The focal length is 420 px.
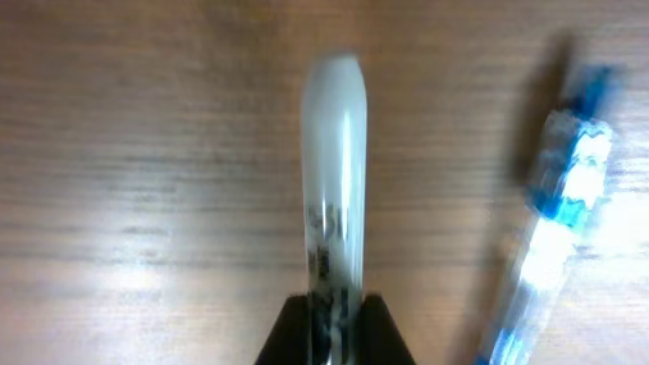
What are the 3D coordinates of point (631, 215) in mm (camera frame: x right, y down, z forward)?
(78, 8, 101)

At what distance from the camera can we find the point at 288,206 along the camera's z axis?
0.102 m

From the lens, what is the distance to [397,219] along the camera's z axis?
0.339 ft

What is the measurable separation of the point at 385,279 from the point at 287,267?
0.027 metres

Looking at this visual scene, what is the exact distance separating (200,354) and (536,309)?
0.102 m

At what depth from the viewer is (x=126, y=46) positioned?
0.083 m

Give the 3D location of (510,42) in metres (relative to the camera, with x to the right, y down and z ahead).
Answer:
(0.037, -0.028, 0.080)

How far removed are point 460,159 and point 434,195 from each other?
0.036ft

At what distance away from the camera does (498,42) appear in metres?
0.080

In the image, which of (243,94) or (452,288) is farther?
(452,288)

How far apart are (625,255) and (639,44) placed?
0.190ft

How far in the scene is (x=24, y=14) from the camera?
3.15 inches

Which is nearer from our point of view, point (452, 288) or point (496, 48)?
point (496, 48)

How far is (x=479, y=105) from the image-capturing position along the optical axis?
0.087 meters

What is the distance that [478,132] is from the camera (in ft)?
0.296

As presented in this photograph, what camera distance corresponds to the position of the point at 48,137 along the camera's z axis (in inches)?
3.68

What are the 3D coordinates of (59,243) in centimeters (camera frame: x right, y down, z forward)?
(-6.8, 1.6, 11.0)

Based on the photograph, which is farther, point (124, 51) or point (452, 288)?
point (452, 288)

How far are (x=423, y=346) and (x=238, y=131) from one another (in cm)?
8.7

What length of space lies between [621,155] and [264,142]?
0.082 m

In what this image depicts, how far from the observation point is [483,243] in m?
0.107
